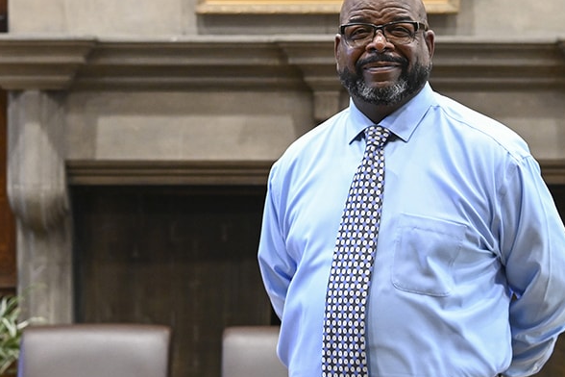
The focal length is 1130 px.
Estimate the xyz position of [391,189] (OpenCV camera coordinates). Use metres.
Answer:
(0.19, 0.00, 1.93)

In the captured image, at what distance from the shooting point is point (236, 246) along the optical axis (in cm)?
499

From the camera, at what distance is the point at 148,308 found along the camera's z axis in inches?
196

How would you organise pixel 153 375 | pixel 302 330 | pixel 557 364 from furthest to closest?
pixel 557 364, pixel 153 375, pixel 302 330

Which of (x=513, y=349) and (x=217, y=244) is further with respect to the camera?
(x=217, y=244)

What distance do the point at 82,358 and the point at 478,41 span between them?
6.32 feet

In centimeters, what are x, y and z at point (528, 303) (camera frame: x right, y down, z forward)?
(44, 20, 200)

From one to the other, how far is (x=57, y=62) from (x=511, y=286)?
2.85m

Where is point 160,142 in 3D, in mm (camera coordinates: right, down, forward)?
(-495, -186, 4618)

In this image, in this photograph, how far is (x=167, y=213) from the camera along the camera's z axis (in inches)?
197

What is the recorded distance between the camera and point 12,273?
4850 mm

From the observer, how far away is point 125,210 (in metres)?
4.98

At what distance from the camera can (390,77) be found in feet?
6.42

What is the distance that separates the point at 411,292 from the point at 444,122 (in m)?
0.33

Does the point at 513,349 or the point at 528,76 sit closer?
the point at 513,349

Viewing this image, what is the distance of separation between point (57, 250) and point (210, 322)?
2.49 feet

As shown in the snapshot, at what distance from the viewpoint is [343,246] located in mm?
1919

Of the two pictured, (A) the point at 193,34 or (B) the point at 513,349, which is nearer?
(B) the point at 513,349

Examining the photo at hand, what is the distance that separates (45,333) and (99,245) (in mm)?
903

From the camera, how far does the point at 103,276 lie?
4957 millimetres

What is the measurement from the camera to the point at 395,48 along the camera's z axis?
6.43ft

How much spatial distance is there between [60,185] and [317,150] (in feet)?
8.74

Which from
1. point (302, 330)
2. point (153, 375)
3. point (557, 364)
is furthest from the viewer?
point (557, 364)
